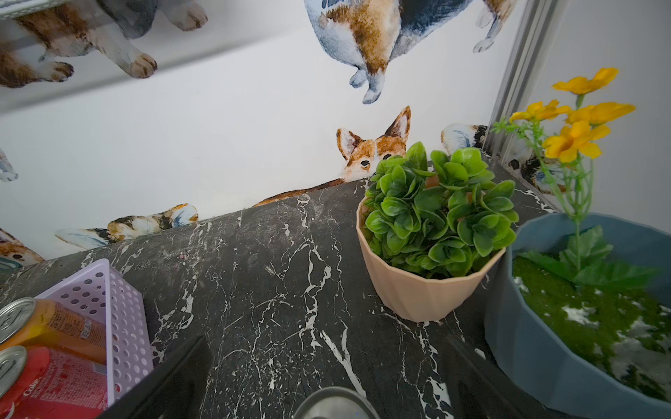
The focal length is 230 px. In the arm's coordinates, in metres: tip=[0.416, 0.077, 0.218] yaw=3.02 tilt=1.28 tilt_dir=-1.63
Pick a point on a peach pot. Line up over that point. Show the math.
Peach pot: at (420, 299)
Where the gripper would land: (346, 386)
Gap right in the picture: about 0.066 m
Gap up in the picture: about 0.075 m
Picture right, in the arm's axes = (cos(yaw), sin(yaw)) = (cos(3.02), sin(3.02)) = (-0.993, 0.121)
Picture up, in the arm's axes = (-sin(yaw), cos(yaw)) = (-0.121, -0.993)
Move = gap right * picture right + gap up * picture up = 0.066 * (-0.993, 0.121) + 0.075 * (-0.121, -0.993) = (-0.075, -0.066) m
New position = tip + move = (0.416, 0.077) + (-0.075, -0.066) = (0.341, 0.011) m
Length of the move = sqrt((-0.075)^2 + (-0.066)^2) = 0.100 m
Already lined up (within 0.02 m)? 0.100 >= 0.02, so no
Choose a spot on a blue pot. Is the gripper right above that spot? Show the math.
Blue pot: at (536, 361)
Where the gripper would land: (346, 386)
Gap right in the picture: about 0.135 m
Gap up in the picture: about 0.024 m
Picture right, in the arm's axes = (cos(yaw), sin(yaw)) = (cos(3.02), sin(3.02)) = (-0.993, 0.121)
Picture up, in the arm's axes = (-sin(yaw), cos(yaw)) = (-0.121, -0.993)
Move = gap right * picture right + gap up * picture up = 0.135 * (-0.993, 0.121) + 0.024 * (-0.121, -0.993) = (-0.137, -0.007) m
New position = tip + move = (0.416, 0.077) + (-0.137, -0.007) = (0.279, 0.070) m
Length of the move = sqrt((-0.137)^2 + (-0.007)^2) = 0.137 m
Lined up (within 0.02 m)? 0.137 >= 0.02, so no
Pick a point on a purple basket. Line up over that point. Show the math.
Purple basket: at (92, 291)
Where the gripper would land: (346, 386)
Gap right in the picture: about -0.383 m
Gap up in the picture: about 0.139 m
Picture right, in the arm's axes = (cos(yaw), sin(yaw)) = (cos(3.02), sin(3.02)) = (-0.993, 0.121)
Picture up, in the arm's axes = (-sin(yaw), cos(yaw)) = (-0.121, -0.993)
Move = gap right * picture right + gap up * picture up = -0.383 * (-0.993, 0.121) + 0.139 * (-0.121, -0.993) = (0.364, -0.184) m
New position = tip + move = (0.416, 0.077) + (0.364, -0.184) = (0.780, -0.107) m
Length of the move = sqrt(0.364^2 + (-0.184)^2) = 0.408 m
Already lined up (within 0.02 m)? 0.408 >= 0.02, so no
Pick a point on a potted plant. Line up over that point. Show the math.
Potted plant: at (578, 319)
Where the gripper would land: (346, 386)
Gap right in the picture: about 0.189 m
Gap up in the picture: about 0.053 m
Picture right, in the arm's axes = (cos(yaw), sin(yaw)) = (cos(3.02), sin(3.02)) = (-0.993, 0.121)
Picture up, in the arm's axes = (-sin(yaw), cos(yaw)) = (-0.121, -0.993)
Move = gap right * picture right + gap up * picture up = 0.189 * (-0.993, 0.121) + 0.053 * (-0.121, -0.993) = (-0.194, -0.030) m
New position = tip + move = (0.416, 0.077) + (-0.194, -0.030) = (0.222, 0.047) m
Length of the move = sqrt((-0.194)^2 + (-0.030)^2) = 0.196 m
Already lined up (within 0.02 m)? 0.196 >= 0.02, so no
